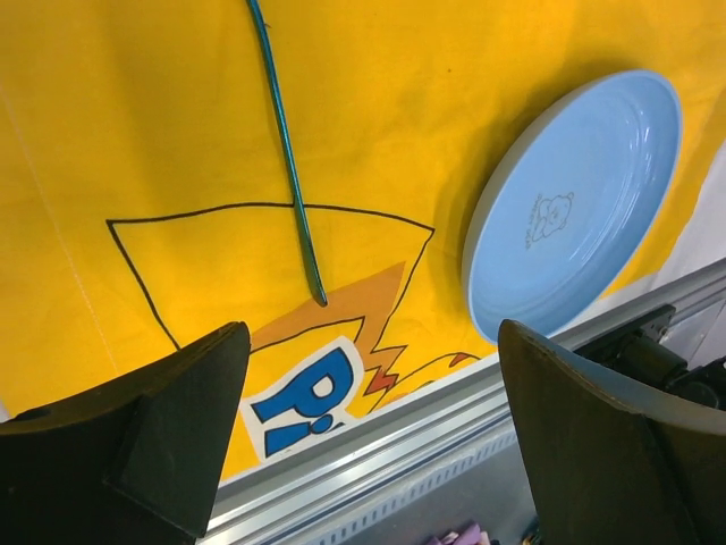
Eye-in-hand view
1. tool tip to the thin teal utensil handle @ [289, 170], distance please
Answer in a sentence.
The thin teal utensil handle @ [289, 170] lies roughly 0.09 meters from the fingertips.
2. By how much, and which way, is the plate @ [577, 203] off to the side of the gripper? Answer in a sentence.
To line the gripper up with the plate @ [577, 203], it needs to move 0.15 meters right.
3. How much does the wrist need to advance for the fingertips to be even with the placemat @ [136, 124]? Answer in a sentence.
Depth-wise, along the approach, the placemat @ [136, 124] lies in front of the fingers by 0.06 meters.
4. Is the placemat @ [136, 124] leftward or rightward of the gripper? Answer in a sentence.
To center on the placemat @ [136, 124], the arm must translate left.
5. what's the forward distance to the plate @ [577, 203] from the fingertips along the tool axis
Answer in a sentence.
Projected onto the approach axis, the distance from the fingertips to the plate @ [577, 203] comes to 0.17 meters.
